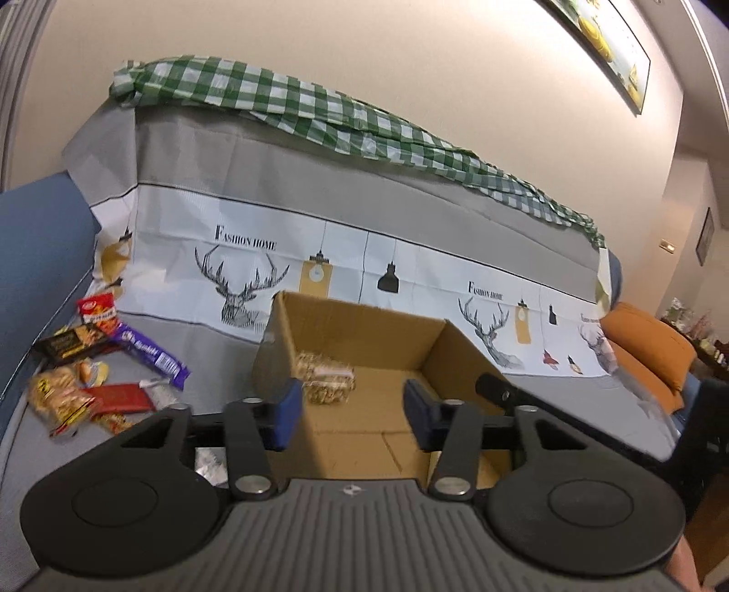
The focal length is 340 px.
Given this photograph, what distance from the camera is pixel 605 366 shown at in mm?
964

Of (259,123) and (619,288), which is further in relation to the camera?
(619,288)

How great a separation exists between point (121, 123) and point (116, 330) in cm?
38.8

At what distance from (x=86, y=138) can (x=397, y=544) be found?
71.5 centimetres

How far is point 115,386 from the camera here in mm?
305

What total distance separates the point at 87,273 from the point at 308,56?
2.196 ft

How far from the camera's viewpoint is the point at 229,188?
0.589 meters

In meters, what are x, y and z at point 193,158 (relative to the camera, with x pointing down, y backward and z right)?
(-0.273, -0.539, -0.302)

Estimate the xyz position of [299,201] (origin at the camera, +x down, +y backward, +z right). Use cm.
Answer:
(-20.4, -64.6, -11.1)

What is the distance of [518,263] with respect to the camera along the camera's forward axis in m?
0.906

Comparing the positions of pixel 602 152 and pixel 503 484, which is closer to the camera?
pixel 503 484

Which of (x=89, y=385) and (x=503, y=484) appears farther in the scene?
(x=89, y=385)

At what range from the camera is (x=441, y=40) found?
70.0 centimetres

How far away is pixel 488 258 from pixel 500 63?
0.626 m

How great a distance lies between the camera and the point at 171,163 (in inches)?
20.42

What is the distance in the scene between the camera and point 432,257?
78.6 cm

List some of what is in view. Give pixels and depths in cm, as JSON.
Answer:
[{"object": "red packet", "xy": [97, 310], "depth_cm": 39.5}, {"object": "purple bar", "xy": [153, 355], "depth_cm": 35.9}, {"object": "open cardboard box", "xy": [365, 346], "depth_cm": 49.6}]

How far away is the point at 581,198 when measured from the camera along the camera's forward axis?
1.041 metres
